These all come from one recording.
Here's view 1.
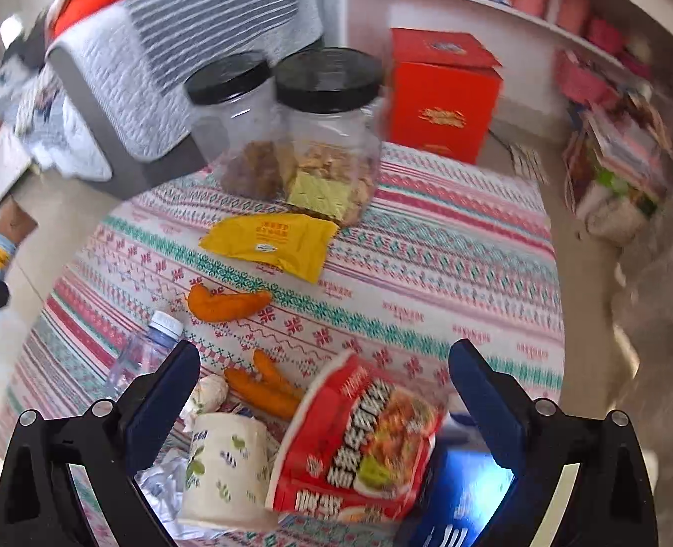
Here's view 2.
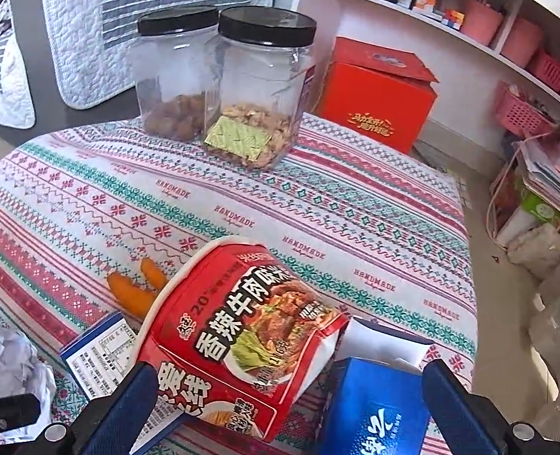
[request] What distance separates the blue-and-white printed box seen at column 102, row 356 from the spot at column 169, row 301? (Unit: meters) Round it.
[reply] Around 0.08 m
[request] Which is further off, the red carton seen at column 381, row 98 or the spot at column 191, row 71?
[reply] The red carton seen at column 381, row 98
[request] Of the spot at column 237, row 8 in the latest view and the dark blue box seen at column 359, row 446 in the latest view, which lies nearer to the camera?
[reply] The dark blue box seen at column 359, row 446 in the latest view
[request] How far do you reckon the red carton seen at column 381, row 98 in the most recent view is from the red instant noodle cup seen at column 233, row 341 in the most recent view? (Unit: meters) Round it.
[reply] Around 0.73 m
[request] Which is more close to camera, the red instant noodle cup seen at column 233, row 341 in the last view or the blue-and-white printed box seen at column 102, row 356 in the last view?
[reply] The red instant noodle cup
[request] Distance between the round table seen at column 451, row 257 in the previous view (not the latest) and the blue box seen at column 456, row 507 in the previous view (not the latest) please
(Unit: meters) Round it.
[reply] Around 0.24 m
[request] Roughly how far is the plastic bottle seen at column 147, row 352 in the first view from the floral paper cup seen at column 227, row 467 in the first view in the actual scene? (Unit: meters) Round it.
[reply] Around 0.13 m
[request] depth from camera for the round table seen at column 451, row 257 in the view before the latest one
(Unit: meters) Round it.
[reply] Around 0.31 m
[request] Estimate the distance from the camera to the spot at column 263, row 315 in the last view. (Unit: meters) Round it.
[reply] Around 0.16 m
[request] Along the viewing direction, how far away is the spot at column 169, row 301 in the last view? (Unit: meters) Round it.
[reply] Around 0.16 m
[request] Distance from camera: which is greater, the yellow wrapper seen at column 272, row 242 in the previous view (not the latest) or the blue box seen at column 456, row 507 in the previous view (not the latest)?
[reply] The yellow wrapper
